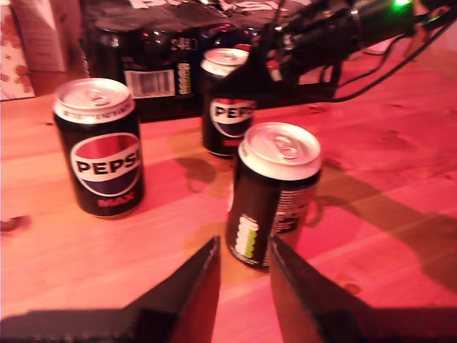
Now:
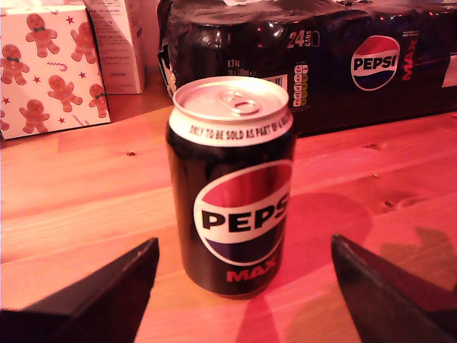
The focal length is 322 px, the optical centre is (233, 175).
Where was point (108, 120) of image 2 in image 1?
[32, 95]
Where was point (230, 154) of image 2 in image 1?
[88, 128]
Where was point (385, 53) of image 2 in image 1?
hidden
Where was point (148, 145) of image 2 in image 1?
hidden
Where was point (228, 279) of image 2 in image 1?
[99, 204]
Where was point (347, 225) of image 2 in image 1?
[198, 178]
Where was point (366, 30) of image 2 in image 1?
[234, 40]
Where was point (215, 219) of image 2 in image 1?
[84, 166]
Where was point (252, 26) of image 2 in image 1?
[141, 33]
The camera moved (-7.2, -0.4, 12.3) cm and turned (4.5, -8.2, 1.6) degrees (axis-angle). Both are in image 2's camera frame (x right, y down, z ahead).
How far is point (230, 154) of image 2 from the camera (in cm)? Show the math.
Same point in image 1: (88, 128)
Lens distortion: small
Corrected for the turn = (88, 128) rotated by (-4.5, 8.2, -1.6) degrees = (140, 159)
Disparity in x = 140 − 230 = -90 px
Pixels from centre = 140 − 233 = -93 px
Depth = (focal length × move right − pixels from centre × move ahead) ÷ disparity = (322 × (-7.2) − (-93) × 12.3) ÷ (-90) = (-2318.4 − (-1143.9)) ÷ (-90) = -1174.5 ÷ (-90) = 13.1 cm
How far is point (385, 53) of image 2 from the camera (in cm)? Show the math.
Same point in image 1: hidden, so can't triangulate
Estimated depth ≈ 33.8 cm
